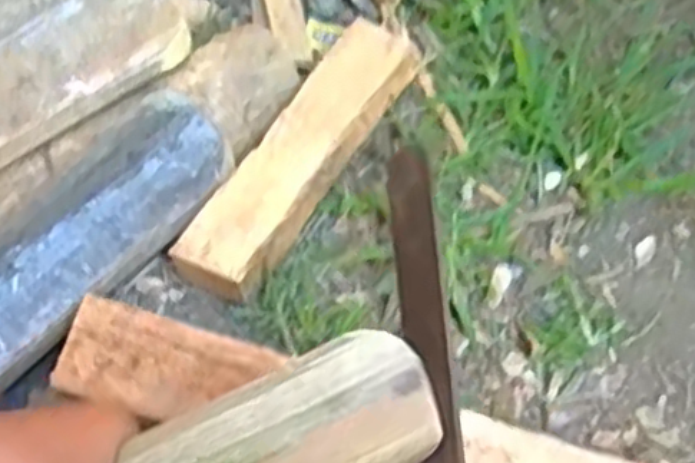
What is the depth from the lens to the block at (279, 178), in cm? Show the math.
Edge pixels: (401, 35), (200, 286)
Real size across the view ≈ 18.6 cm
Apparent size = √((401 - 200)² + (286 - 35)²) = 322 px
Focal length ≈ 890 px
Depth = focal length · real size / apparent size = 890 · 18.6 / 322 = 51.4 cm
